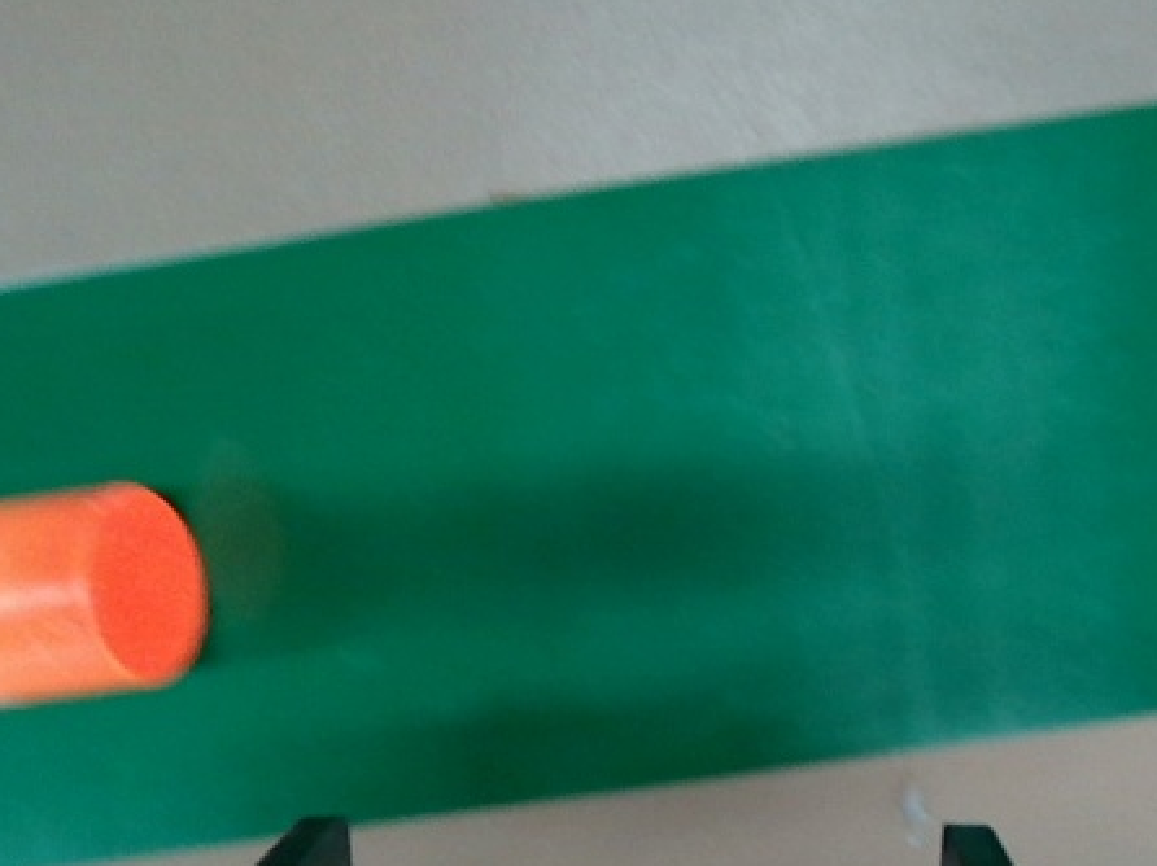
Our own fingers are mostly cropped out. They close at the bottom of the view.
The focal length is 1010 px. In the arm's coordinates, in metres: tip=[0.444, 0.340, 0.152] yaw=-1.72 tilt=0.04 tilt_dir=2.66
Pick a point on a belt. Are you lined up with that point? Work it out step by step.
Belt: pixel (927, 512)
Spot straight below the gripper: (679, 674)
Offset right in the image ≈ 0.062 m
Offset up in the image ≈ 0.041 m
Image right, in the arm's axes = (cos(yaw), sin(yaw)) = (cos(-1.72), sin(-1.72)) = (-0.149, -0.989)
Image up, in the arm's axes = (-sin(yaw), cos(yaw)) = (0.989, -0.149)
Move = offset right * image right + offset up * image up = 0.062 * (-0.149, -0.989) + 0.041 * (0.989, -0.149) = (0.031, -0.067) m
Target = tip + move = (0.444, 0.340) + (0.031, -0.067) = (0.475, 0.273) m
Length of the move = sqrt(0.031^2 + (-0.067)^2) = 0.074 m
Lined up (within 0.02 m)? 0.074 >= 0.02, so no
